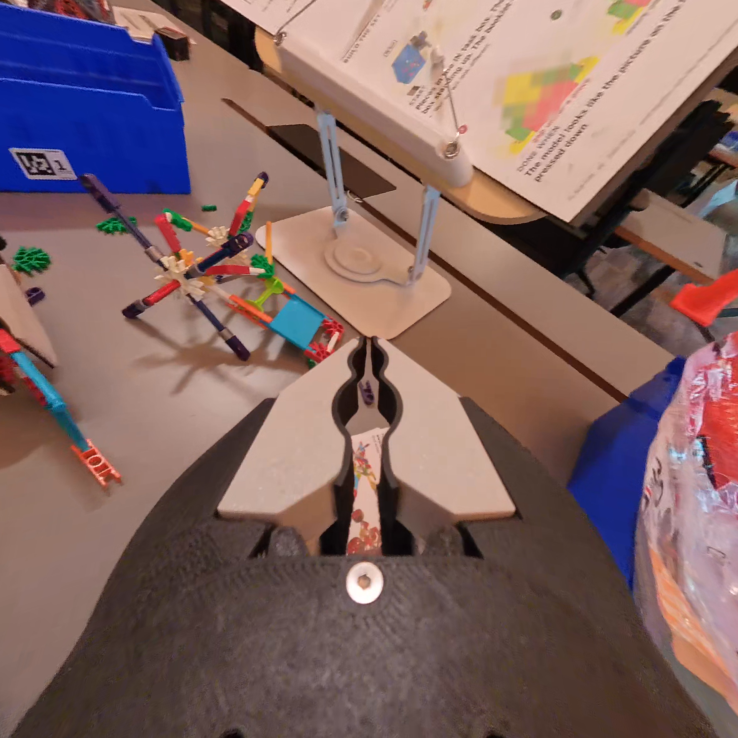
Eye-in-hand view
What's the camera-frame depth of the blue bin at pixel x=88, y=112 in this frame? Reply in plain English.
Looking through the camera, the blue bin at pixel x=88, y=112 is about 298 millimetres away.

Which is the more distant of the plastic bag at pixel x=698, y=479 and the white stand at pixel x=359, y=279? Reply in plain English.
Ranking the plastic bag at pixel x=698, y=479 and the white stand at pixel x=359, y=279 by depth, the farther comes out as the white stand.

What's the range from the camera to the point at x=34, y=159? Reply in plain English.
Seen from the camera, the point at x=34, y=159 lies at a depth of 313 millimetres.

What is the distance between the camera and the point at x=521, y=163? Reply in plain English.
From the lens, the point at x=521, y=163 is about 207 millimetres away.

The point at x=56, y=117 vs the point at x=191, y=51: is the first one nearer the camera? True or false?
true

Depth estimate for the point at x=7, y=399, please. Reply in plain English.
The distance between the camera and the point at x=7, y=399 comes out to 218 millimetres.

